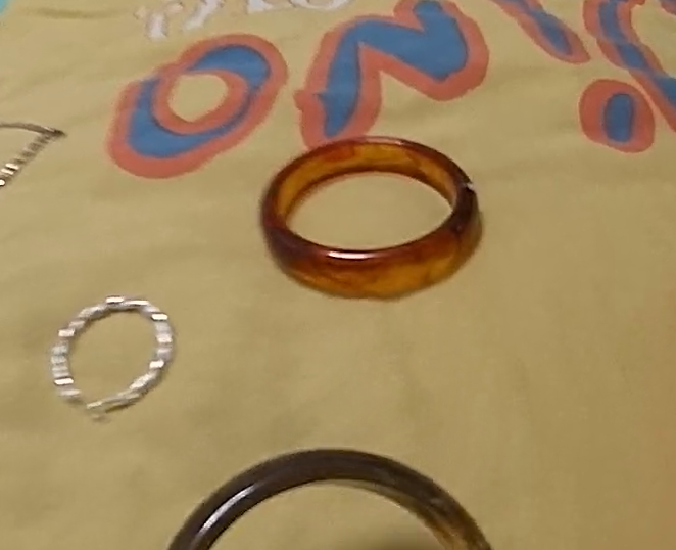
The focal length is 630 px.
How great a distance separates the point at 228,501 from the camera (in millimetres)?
109

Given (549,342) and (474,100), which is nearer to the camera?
(549,342)

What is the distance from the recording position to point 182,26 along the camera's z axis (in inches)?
14.07

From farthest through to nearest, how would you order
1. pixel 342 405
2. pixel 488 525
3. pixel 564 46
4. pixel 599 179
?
pixel 564 46, pixel 599 179, pixel 342 405, pixel 488 525

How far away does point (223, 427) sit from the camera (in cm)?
16.3

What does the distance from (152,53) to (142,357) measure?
0.724ft

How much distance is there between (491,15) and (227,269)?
0.210 metres

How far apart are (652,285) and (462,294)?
0.212ft

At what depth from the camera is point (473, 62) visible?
0.272 metres

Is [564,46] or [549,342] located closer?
[549,342]

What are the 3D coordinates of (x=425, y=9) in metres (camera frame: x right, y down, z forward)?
(0.055, -0.146, 0.322)

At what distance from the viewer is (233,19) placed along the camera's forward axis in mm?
351

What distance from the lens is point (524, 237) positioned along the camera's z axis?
203 mm

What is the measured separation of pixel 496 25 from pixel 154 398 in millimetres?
247

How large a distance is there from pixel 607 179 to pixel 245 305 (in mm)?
141

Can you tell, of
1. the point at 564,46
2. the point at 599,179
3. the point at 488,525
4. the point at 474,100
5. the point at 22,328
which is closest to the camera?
the point at 488,525

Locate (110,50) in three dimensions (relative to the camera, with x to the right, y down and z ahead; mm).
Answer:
(-127, -143, 351)

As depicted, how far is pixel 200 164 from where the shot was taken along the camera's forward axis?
24.7 cm

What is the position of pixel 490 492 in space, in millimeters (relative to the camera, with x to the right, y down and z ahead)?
(39, 50, 145)

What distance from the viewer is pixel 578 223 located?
205 mm

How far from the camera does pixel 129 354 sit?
0.599ft

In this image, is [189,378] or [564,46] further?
[564,46]

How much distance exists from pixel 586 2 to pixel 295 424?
12.74 inches
